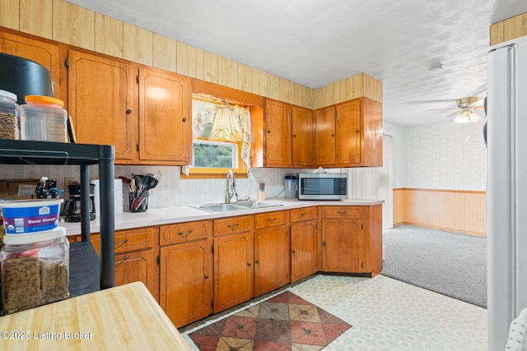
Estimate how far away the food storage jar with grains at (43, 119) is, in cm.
54.5
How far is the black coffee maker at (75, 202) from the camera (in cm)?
165.5
